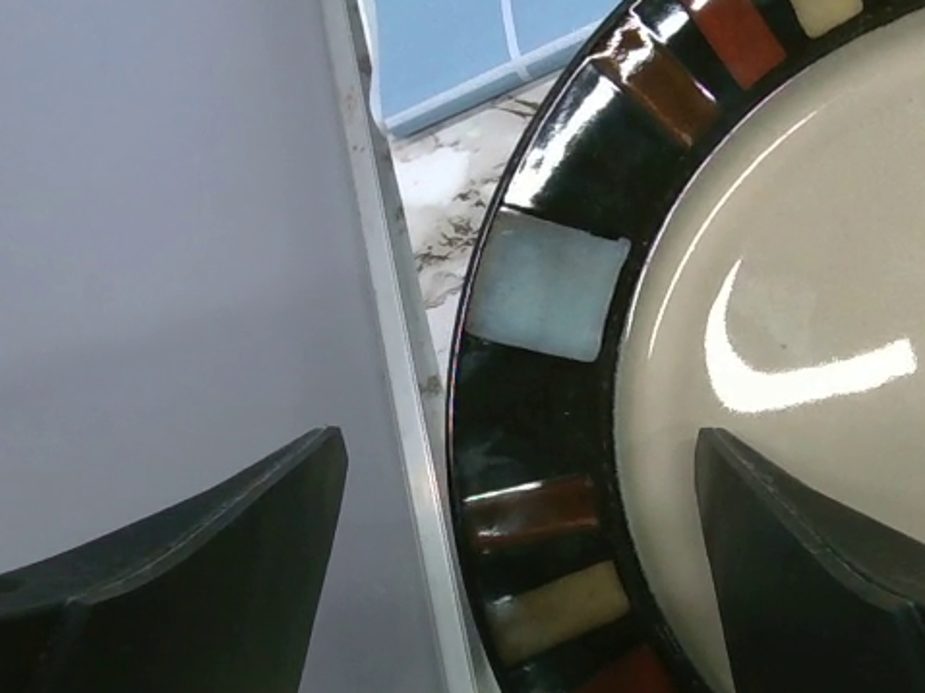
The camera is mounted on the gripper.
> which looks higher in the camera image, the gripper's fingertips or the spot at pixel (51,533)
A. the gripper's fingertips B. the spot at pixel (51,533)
A. the gripper's fingertips
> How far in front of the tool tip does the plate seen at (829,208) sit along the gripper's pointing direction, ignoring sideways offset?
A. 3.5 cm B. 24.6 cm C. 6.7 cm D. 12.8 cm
A. 3.5 cm
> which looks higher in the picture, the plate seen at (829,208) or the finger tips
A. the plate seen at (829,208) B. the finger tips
A. the plate seen at (829,208)
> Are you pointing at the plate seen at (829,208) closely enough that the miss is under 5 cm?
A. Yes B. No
B. No
